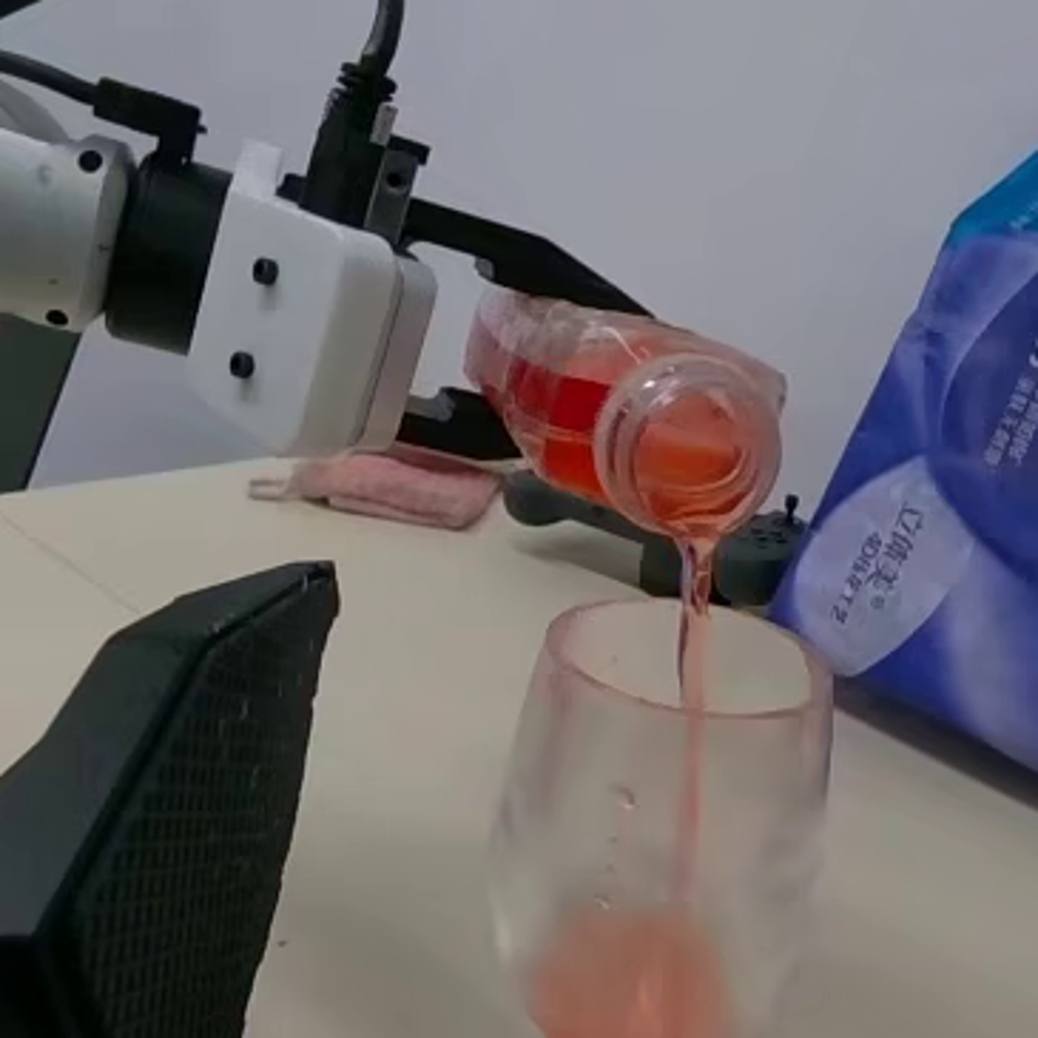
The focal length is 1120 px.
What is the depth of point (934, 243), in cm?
73.6
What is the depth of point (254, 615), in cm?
8.4
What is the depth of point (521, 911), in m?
0.247
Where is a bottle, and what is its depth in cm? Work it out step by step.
Pixel: (646, 419)
Endpoints: (590, 499), (653, 319)
Span in pixels = sqrt((653 - 590)^2 + (499 - 319)^2) = 191 px
Actual span: about 4.7 cm
Depth = focal length * actual span / span in pixels = 1120 * 4.7 / 191 = 27.6 cm
